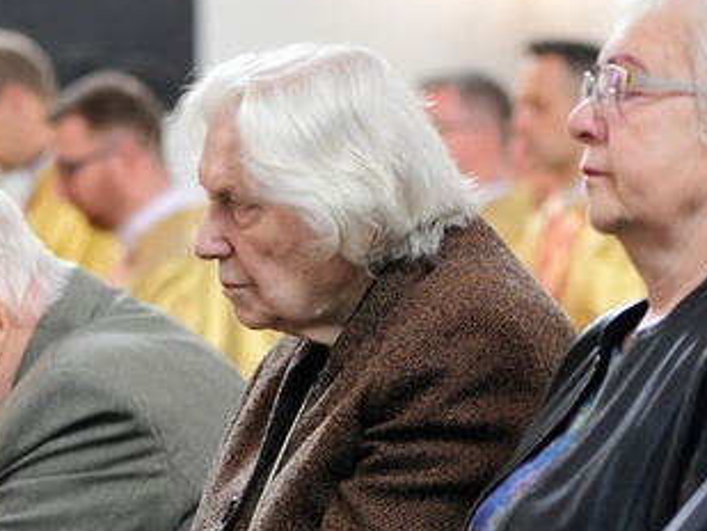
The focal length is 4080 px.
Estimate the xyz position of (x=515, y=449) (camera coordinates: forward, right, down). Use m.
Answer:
(4.88, 0.19, 0.22)

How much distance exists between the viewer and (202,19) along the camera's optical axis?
1888 centimetres

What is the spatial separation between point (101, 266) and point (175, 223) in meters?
0.76

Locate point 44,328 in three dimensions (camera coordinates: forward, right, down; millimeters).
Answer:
(6428, -484, 99)

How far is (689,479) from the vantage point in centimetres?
404

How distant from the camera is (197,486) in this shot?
620 cm

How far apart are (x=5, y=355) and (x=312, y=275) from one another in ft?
3.65

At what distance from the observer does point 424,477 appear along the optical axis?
5047mm

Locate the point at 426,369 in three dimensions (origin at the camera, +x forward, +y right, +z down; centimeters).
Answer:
(509, 9, 13)

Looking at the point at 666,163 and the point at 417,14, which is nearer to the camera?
the point at 666,163

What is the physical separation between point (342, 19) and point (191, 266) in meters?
7.07

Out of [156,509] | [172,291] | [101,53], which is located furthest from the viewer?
[101,53]

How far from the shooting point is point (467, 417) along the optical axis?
5.08 m

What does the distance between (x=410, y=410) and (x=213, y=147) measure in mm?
659

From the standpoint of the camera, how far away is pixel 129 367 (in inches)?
244

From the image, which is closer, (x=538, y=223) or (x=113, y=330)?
(x=113, y=330)

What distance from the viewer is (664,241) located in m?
4.57

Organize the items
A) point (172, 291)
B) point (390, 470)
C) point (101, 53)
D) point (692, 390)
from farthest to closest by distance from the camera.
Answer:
point (101, 53) → point (172, 291) → point (390, 470) → point (692, 390)

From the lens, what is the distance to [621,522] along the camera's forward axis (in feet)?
13.4

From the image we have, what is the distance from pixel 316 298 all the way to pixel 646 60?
103cm

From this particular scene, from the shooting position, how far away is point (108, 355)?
6191mm

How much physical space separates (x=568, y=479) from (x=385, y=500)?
860mm

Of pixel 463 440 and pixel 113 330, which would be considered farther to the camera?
pixel 113 330
